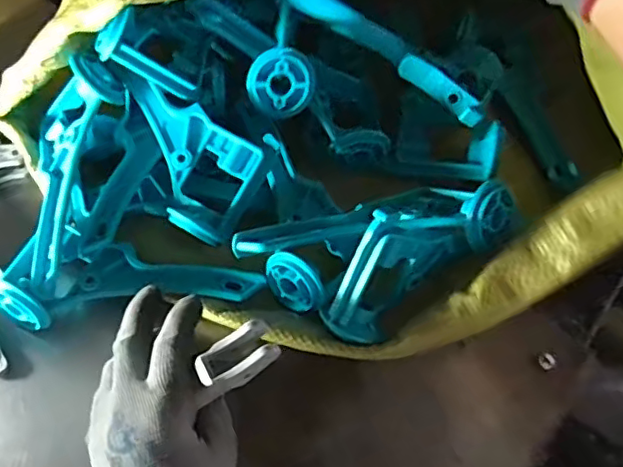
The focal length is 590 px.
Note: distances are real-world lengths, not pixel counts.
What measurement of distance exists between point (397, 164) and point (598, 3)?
0.161 metres

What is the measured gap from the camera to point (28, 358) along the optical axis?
14.18 inches

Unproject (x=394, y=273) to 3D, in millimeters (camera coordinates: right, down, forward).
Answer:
(50, 27, 392)

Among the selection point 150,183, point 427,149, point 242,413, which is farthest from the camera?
point 427,149

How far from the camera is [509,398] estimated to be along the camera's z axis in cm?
40.3

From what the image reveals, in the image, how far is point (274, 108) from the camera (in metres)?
0.426

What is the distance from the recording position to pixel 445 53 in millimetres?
511

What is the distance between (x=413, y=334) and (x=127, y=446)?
18.1 cm

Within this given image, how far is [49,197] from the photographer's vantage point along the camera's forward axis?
385 mm

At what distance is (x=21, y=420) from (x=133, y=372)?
105mm

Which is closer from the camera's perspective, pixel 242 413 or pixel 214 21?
pixel 242 413

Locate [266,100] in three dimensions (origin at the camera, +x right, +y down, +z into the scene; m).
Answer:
(-0.034, -0.091, 0.424)

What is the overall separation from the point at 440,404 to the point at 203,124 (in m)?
0.248

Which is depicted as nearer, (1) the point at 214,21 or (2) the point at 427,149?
(1) the point at 214,21

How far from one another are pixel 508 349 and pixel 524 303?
62 millimetres

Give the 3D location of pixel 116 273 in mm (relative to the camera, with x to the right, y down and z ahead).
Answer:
(-132, 27, 379)

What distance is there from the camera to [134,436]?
28.4 cm

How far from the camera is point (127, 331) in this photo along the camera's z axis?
0.320 meters

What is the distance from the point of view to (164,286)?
15.37 inches

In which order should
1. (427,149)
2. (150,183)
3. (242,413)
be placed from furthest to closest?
(427,149) > (150,183) > (242,413)

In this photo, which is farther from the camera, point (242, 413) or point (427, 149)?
point (427, 149)

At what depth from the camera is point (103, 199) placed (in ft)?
1.291

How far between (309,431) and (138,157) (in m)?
0.224
